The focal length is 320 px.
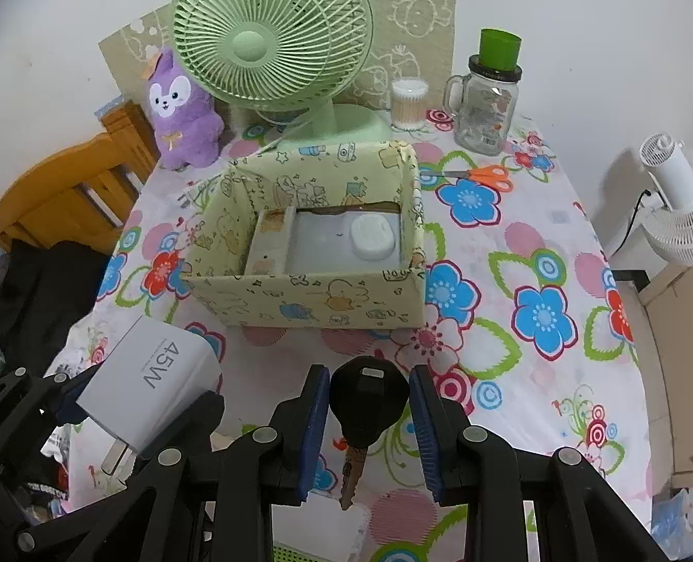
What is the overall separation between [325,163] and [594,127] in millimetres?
597

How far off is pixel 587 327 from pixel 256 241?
14.75 inches

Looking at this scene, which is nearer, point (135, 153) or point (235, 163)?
point (235, 163)

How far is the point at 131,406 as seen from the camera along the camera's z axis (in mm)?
91

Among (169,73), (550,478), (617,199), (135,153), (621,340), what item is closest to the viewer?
(550,478)

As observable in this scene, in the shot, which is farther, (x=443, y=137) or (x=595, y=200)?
(x=595, y=200)

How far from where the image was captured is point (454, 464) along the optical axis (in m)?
0.07

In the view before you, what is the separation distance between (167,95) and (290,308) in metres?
0.41

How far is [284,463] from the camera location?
0.231 feet

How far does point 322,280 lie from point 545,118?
57.4 cm

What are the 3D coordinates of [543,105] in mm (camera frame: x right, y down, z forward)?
(363, -342, 446)

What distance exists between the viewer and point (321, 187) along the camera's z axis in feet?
1.09

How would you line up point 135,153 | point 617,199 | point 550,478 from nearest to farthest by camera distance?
point 550,478 < point 135,153 < point 617,199

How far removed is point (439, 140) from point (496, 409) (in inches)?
15.09

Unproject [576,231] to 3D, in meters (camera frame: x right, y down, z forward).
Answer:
(0.296, -0.068, 0.328)

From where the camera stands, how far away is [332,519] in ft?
0.62

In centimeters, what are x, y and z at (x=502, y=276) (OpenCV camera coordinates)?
(16.7, -0.6, 31.0)

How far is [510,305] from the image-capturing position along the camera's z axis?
29.2 cm

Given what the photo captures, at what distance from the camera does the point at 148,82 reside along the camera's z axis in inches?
14.67

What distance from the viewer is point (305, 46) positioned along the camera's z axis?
22.6 cm

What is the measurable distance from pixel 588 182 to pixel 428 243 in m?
0.60

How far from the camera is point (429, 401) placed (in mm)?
90
